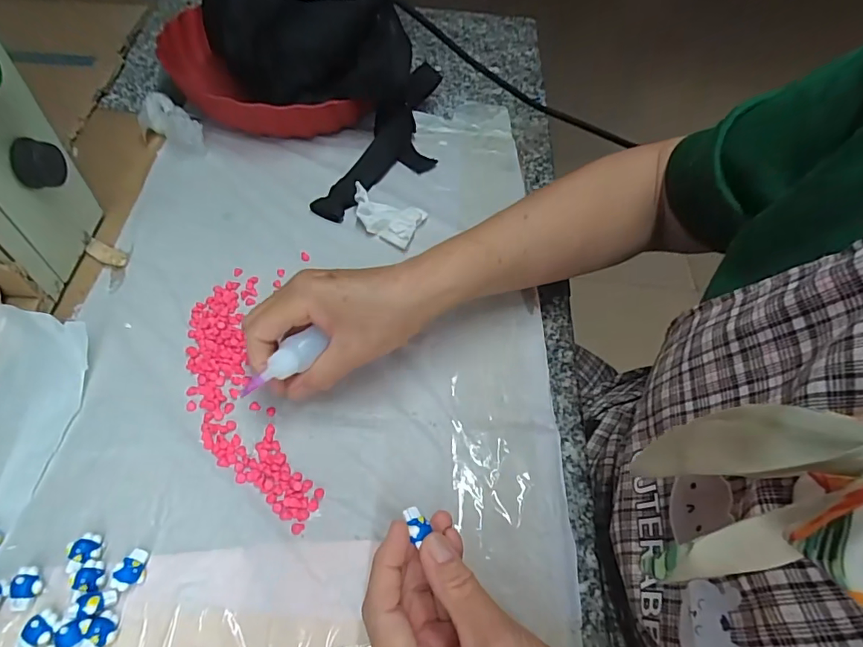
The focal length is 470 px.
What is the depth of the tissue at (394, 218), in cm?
40.7
